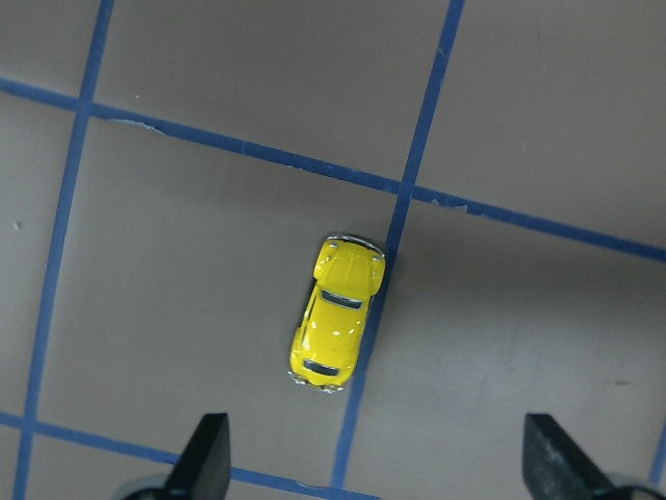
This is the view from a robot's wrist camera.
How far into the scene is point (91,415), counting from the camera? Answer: Maybe 361 millimetres.
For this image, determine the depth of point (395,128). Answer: 339 millimetres or so.
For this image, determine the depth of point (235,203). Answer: Its depth is about 345 millimetres.
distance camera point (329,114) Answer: Point (329,114) sits about 338 millimetres away.
